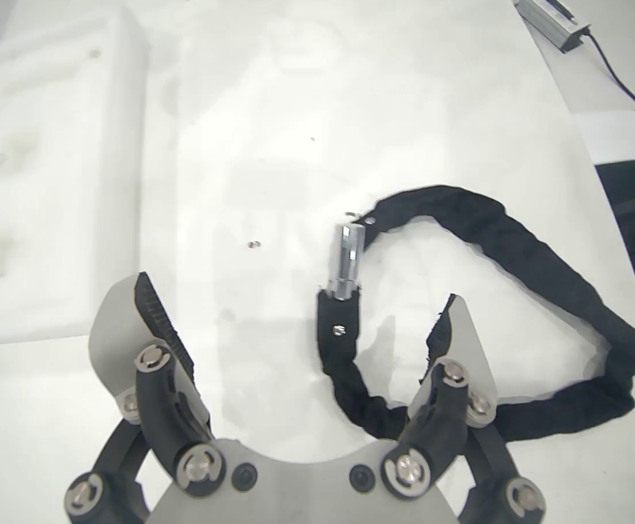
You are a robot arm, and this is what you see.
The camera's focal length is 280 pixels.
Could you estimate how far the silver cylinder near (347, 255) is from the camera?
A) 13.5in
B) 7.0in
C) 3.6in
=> B
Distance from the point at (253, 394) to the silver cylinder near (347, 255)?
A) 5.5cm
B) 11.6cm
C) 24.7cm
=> B
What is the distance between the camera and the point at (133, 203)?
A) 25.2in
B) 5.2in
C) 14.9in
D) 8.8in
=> D
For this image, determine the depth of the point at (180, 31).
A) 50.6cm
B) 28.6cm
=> B
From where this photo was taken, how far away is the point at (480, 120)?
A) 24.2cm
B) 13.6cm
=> A
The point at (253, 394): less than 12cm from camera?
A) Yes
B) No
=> B
